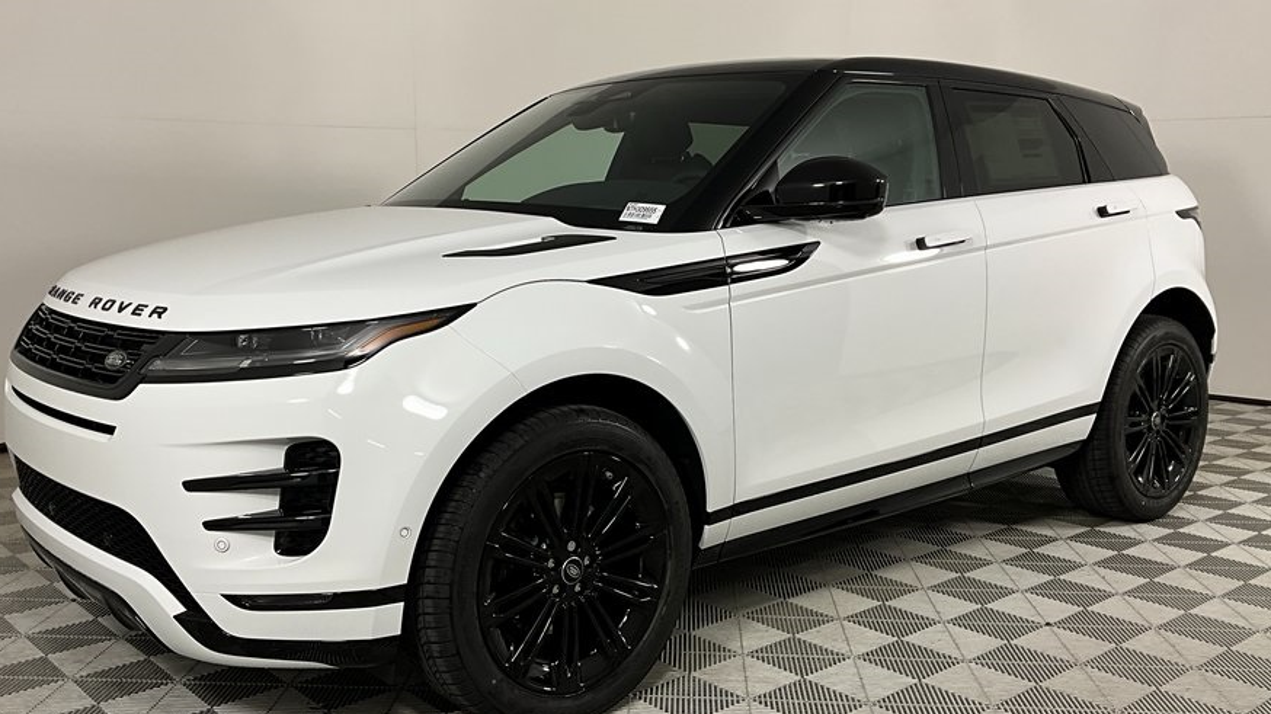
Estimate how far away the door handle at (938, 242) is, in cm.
350.4
